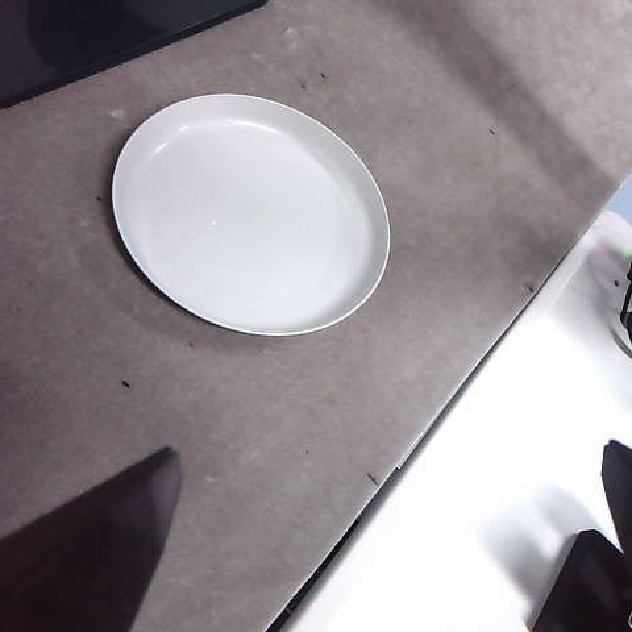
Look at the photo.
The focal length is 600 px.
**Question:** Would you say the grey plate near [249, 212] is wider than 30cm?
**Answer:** Nope.

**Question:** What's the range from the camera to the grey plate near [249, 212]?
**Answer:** 42cm.

